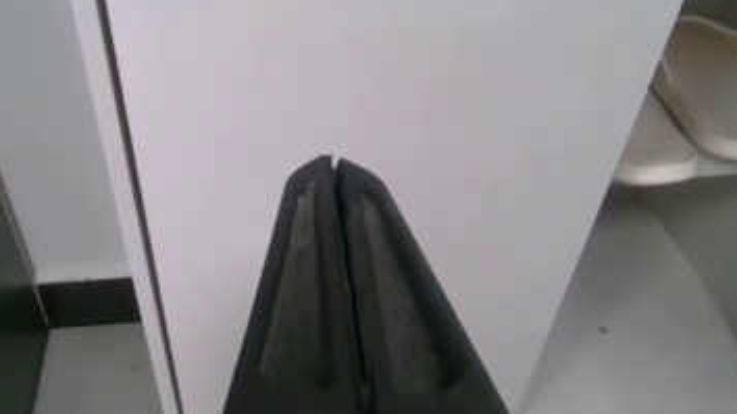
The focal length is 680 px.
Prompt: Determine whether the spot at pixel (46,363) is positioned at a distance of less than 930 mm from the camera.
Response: Yes.

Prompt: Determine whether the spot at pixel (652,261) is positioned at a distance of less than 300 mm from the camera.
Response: No.

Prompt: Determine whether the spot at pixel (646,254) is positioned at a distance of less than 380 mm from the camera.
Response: No.

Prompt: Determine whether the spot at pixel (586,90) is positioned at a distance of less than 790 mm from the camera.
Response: Yes.

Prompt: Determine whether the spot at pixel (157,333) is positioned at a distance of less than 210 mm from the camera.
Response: No.

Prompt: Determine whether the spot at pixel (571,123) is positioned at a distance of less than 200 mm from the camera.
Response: No.

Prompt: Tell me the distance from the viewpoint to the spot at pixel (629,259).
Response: Around 659 mm.

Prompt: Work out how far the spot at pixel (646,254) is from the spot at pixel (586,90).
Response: About 391 mm apart.

